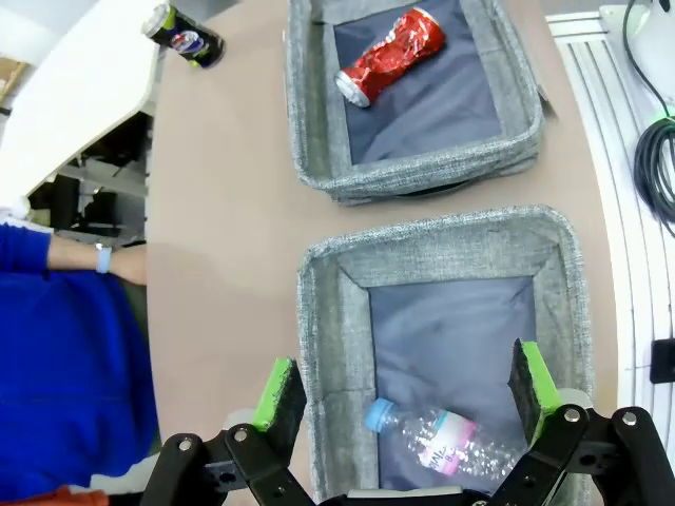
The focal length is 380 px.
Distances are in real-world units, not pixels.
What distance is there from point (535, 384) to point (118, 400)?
58.1cm

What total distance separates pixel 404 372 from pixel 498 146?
0.727 ft

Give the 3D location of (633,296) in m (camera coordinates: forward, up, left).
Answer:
(0.383, -0.049, -0.378)

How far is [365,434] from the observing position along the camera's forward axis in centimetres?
34.9

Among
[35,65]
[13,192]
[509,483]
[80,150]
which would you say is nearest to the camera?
[509,483]

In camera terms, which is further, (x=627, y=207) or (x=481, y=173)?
(x=627, y=207)

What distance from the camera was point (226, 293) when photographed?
453 millimetres

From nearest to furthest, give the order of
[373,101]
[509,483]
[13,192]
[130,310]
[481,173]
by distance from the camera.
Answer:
[509,483] < [481,173] < [373,101] < [130,310] < [13,192]

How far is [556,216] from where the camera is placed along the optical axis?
238 mm

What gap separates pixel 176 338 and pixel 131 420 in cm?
18.6

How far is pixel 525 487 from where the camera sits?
66mm

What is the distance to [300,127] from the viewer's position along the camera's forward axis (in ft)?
1.158

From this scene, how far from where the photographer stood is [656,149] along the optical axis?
35.2 cm

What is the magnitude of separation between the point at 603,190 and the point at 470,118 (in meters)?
0.231

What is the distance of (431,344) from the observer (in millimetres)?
344

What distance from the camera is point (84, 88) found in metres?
0.701

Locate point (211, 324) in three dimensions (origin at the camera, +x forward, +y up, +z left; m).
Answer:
(0.458, -0.082, 0.158)

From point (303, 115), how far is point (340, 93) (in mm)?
78

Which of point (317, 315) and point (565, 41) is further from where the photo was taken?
point (565, 41)

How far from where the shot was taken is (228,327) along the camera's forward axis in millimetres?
447

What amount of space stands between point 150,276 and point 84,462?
1.036 feet

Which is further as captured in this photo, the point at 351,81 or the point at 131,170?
the point at 131,170

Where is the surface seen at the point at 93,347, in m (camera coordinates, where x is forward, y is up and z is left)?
(0.477, -0.131, 0.362)
